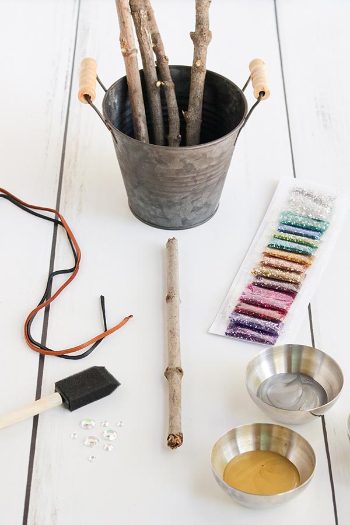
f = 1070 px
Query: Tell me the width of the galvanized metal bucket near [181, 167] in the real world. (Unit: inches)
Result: around 6.3 inches
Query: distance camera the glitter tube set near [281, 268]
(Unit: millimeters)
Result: around 1039 millimeters
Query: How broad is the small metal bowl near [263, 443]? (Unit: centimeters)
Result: around 8.6 centimeters
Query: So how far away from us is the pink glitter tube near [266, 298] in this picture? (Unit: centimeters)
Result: around 101.2 centimeters
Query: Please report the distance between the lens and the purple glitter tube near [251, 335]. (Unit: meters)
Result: around 0.980 meters
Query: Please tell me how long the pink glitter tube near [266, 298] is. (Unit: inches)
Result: around 1.9 inches
